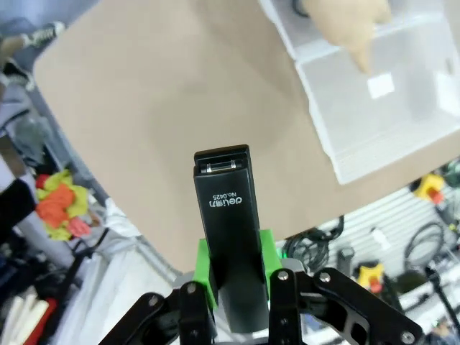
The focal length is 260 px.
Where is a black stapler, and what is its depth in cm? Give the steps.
Location: (228, 237)
Edges: (207, 244), (261, 236)
Apparent span = √((261 - 207)² + (244 - 236)²) = 55 px
Real span ≈ 2.8 cm
Distance = focal length · real span / apparent span = 260 · 2.8 / 55 = 13.2 cm
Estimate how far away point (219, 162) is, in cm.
13.4
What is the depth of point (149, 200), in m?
0.470
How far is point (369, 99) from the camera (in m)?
0.418
